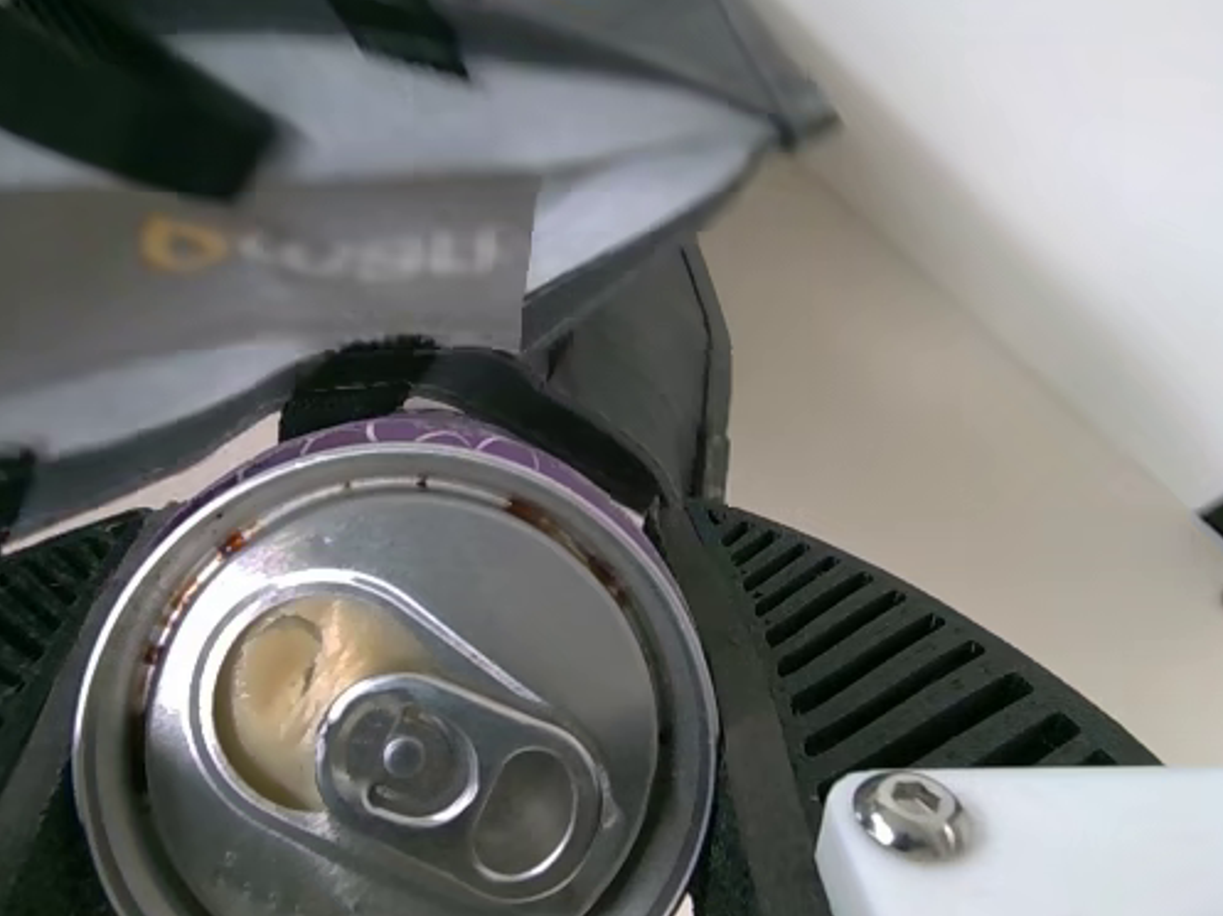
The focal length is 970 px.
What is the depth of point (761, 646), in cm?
9.0
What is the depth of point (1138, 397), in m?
0.412
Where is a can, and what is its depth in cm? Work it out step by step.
Position in the image: (397, 749)
Edges: (90, 838), (700, 652)
Span in pixels = sqrt((700 - 90)^2 + (838 - 652)^2) = 638 px
Real span: about 5.5 cm
Depth = focal length * real span / span in pixels = 970 * 5.5 / 638 = 8.4 cm
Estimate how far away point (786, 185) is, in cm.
50.8
